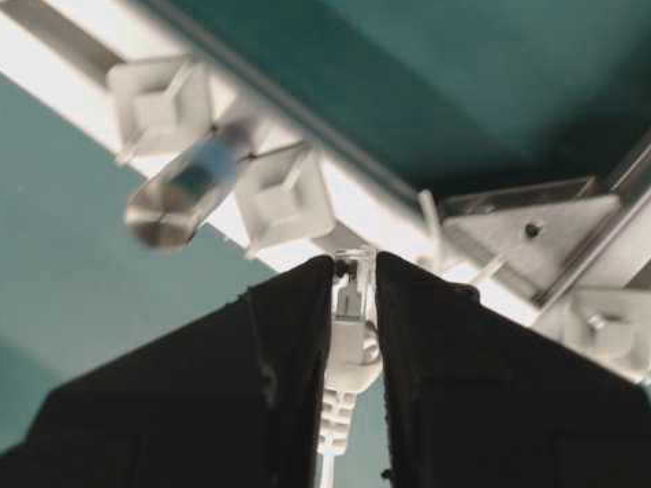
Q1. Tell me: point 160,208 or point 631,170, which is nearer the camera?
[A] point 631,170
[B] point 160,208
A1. [B] point 160,208

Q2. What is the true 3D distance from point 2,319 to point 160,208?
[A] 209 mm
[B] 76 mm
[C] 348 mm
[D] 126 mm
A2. [D] 126 mm

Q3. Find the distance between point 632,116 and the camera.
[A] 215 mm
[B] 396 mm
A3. [A] 215 mm

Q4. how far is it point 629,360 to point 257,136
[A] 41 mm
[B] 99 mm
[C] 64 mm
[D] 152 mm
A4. [B] 99 mm

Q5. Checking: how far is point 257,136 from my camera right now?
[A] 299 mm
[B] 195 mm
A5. [B] 195 mm

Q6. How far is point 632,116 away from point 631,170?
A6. 15 mm

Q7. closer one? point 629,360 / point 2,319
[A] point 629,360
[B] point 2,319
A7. [A] point 629,360

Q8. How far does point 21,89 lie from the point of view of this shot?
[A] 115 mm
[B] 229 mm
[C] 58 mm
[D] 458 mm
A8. [B] 229 mm

